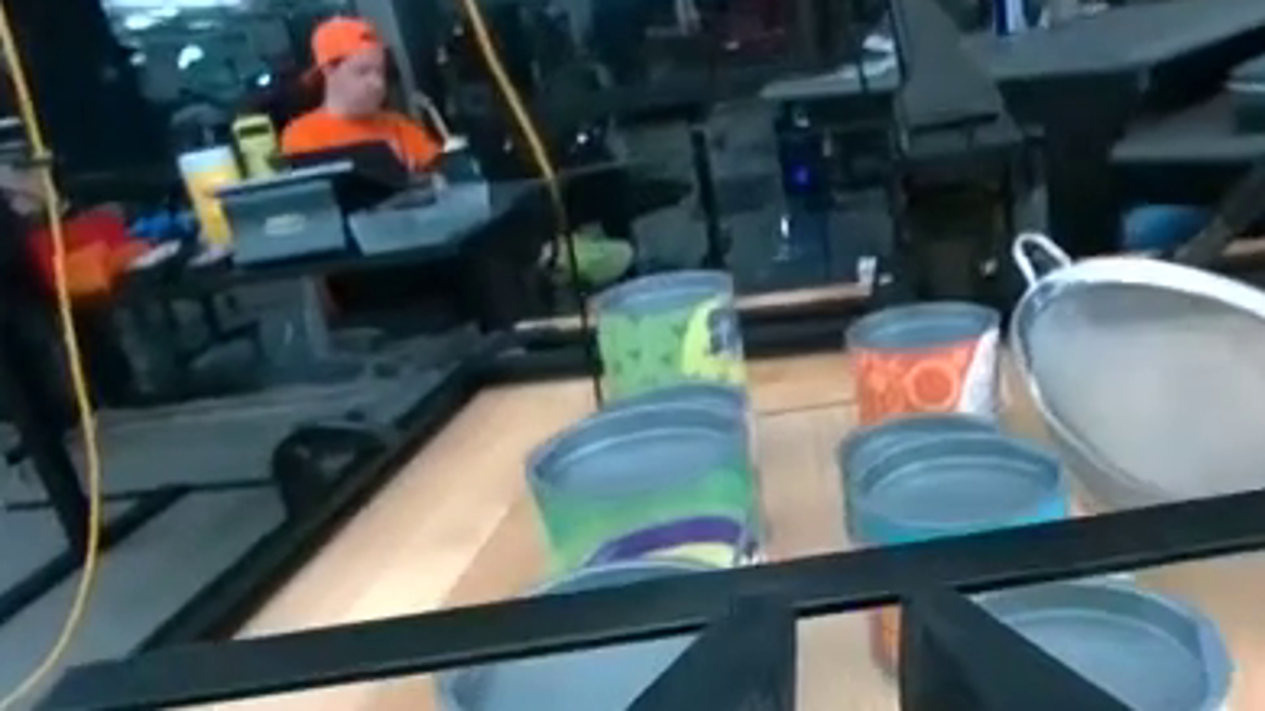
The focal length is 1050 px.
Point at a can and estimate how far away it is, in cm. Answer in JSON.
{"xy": [922, 345], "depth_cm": 42.2}
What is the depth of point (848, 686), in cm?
32.6
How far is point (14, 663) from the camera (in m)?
2.19
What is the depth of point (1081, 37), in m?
1.14
